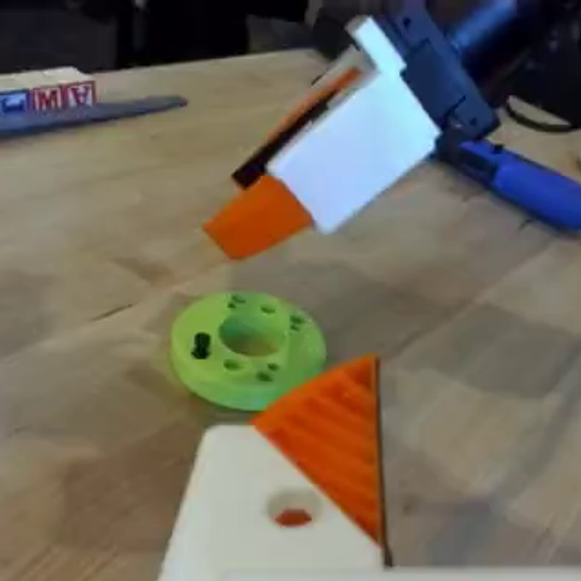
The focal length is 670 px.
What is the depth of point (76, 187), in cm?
50.0
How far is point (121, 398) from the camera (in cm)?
35.3
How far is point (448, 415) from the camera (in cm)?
40.6
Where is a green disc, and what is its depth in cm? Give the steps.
Location: (248, 339)
Edges: (171, 350), (325, 350)
Size in the image = 325 - 171 = 154 px
True size ≈ 8.6 cm
Distance = focal length × true size / size in the image = 670 × 8.6 / 154 = 37.4 cm
